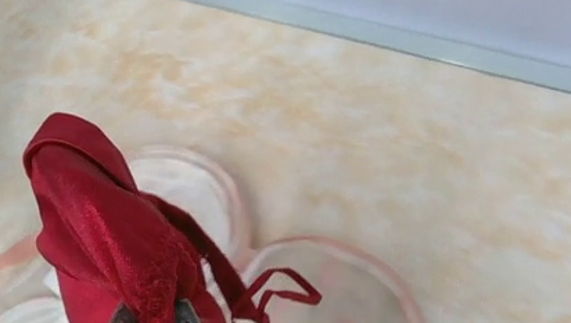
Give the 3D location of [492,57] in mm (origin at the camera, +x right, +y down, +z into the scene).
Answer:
(169, -85, 552)

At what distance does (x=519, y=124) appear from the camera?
52.5 centimetres

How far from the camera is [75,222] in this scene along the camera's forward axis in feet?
0.468

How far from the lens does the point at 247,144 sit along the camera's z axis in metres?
0.560

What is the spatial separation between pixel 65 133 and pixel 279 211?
377mm

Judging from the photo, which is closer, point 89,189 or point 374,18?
point 89,189

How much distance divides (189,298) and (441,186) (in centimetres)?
40.5

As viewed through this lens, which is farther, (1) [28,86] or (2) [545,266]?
(1) [28,86]

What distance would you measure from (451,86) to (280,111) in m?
0.146

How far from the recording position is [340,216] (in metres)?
0.514

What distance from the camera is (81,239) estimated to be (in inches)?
5.57

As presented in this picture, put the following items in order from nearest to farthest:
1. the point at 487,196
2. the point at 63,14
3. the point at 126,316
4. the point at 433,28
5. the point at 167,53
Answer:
the point at 126,316 < the point at 487,196 < the point at 433,28 < the point at 167,53 < the point at 63,14

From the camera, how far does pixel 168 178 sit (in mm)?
537

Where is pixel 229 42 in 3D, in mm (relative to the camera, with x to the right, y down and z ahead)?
(-59, -118, 615)

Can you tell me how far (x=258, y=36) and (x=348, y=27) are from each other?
8.6 cm

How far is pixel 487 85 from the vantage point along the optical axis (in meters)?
0.545

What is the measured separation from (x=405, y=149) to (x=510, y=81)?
3.99 inches

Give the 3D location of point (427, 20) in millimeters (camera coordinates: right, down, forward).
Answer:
(118, -120, 562)

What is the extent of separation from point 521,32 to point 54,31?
1.551 ft

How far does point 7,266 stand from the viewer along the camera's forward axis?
54.9 cm

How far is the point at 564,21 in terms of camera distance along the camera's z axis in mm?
502

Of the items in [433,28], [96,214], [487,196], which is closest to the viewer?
[96,214]

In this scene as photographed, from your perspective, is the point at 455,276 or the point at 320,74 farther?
the point at 320,74
